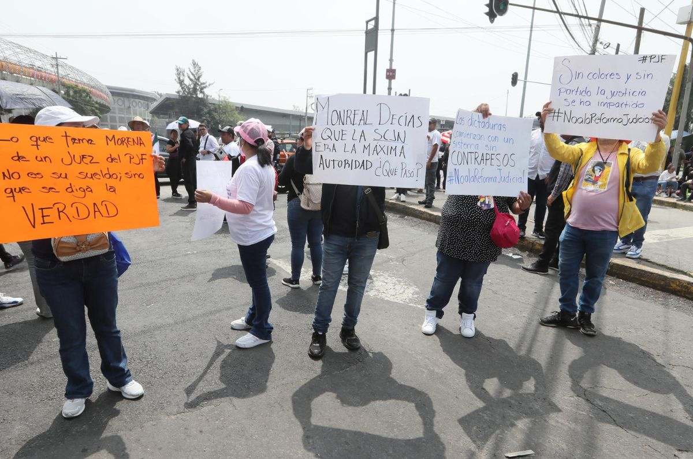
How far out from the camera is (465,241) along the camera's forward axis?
3396 mm

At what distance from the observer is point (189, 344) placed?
3299 mm

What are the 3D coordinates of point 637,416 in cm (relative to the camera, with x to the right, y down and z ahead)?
(191, 122, 261)

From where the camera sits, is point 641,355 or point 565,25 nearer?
point 641,355

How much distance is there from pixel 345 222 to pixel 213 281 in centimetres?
237

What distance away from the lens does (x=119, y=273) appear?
2.68m

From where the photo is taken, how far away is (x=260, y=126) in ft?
10.3

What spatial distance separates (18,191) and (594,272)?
4303mm

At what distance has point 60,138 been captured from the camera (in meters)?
2.16

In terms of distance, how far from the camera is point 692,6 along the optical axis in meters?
11.9

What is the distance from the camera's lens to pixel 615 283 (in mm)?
5074

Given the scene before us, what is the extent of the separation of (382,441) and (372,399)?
1.26 ft

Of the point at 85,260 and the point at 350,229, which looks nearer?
the point at 85,260

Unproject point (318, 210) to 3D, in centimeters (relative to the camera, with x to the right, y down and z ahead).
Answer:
(-30, -21, 433)

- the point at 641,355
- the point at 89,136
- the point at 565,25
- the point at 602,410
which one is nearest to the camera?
the point at 89,136

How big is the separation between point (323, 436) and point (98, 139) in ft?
7.02

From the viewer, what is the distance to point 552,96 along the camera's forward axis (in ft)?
10.7

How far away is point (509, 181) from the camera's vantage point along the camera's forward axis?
3.22 meters

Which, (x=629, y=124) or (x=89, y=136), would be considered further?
(x=629, y=124)

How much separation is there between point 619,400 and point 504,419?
3.03ft

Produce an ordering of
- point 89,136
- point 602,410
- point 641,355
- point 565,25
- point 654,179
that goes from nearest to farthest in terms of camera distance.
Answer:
point 89,136, point 602,410, point 641,355, point 654,179, point 565,25

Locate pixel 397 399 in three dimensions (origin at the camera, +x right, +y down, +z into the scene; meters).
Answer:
(0.34, 1.15, 2.69)

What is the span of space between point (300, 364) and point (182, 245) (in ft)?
12.7
